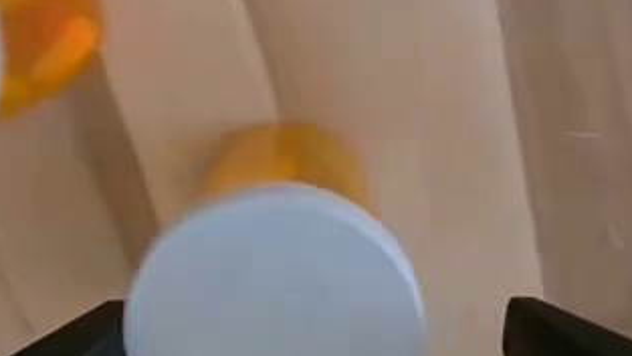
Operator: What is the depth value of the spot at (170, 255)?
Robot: 9.2 centimetres.
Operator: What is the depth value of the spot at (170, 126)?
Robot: 15.9 centimetres.
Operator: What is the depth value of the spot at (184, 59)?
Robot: 15.4 centimetres.
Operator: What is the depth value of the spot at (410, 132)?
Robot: 15.8 centimetres.
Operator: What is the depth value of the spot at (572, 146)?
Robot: 15.9 centimetres.
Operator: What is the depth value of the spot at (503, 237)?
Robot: 16.6 centimetres.
